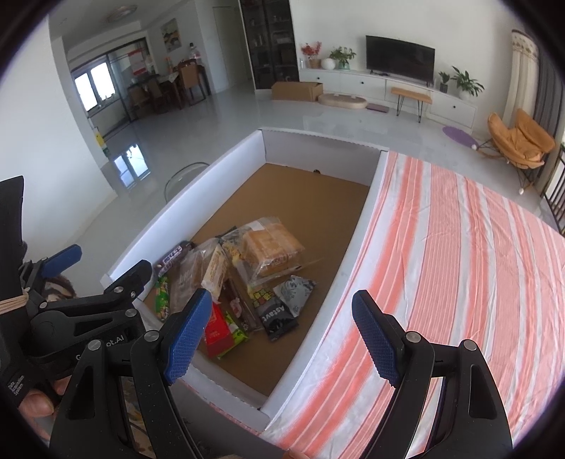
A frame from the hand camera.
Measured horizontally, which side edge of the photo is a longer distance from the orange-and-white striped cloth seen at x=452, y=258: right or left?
Left.

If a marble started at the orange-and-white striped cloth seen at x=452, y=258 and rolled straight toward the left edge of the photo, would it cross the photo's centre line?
Yes.

